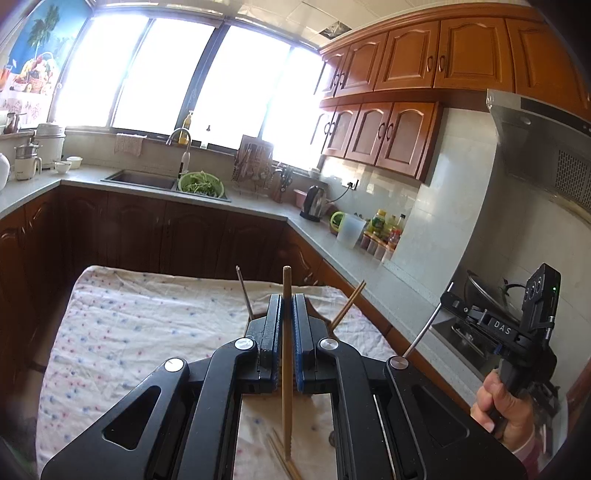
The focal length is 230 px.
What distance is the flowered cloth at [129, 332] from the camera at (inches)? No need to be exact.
13
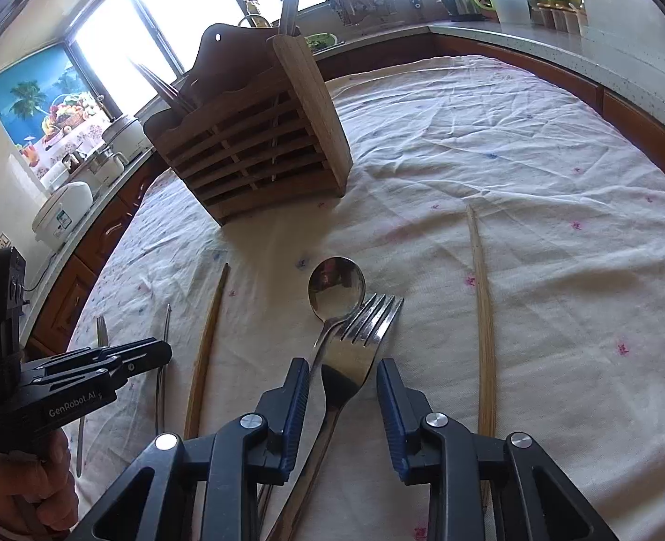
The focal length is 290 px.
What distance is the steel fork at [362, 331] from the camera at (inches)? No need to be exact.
5
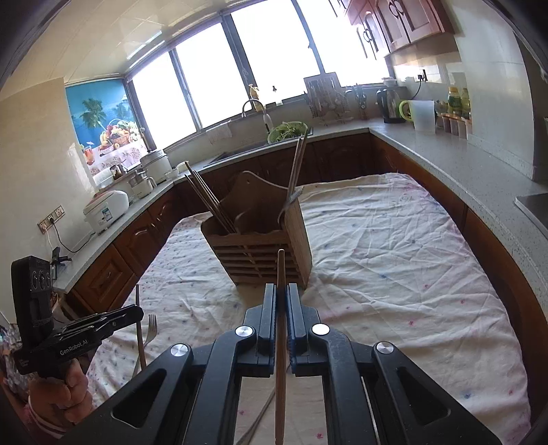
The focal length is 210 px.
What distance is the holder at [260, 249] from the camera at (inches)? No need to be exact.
12
